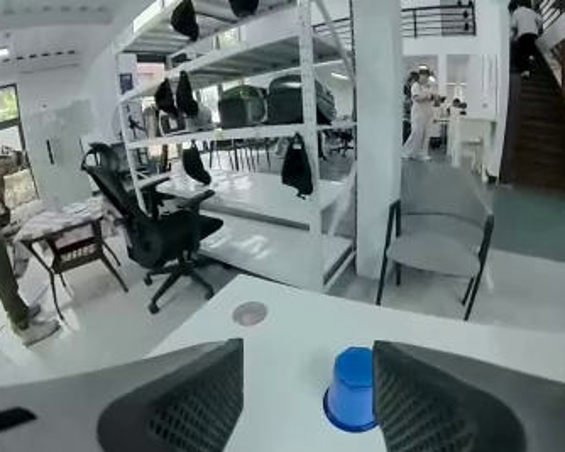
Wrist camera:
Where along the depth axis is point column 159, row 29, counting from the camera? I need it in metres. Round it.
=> About 1.5 m.
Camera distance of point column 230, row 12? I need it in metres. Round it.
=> About 1.5 m.
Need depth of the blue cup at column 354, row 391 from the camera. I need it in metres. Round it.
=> About 0.2 m.
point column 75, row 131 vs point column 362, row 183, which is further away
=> Point column 75, row 131.
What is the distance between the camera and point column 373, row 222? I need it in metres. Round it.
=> About 1.5 m.
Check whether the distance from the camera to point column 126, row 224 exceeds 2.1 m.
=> No.
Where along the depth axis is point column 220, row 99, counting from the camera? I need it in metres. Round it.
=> About 1.5 m.
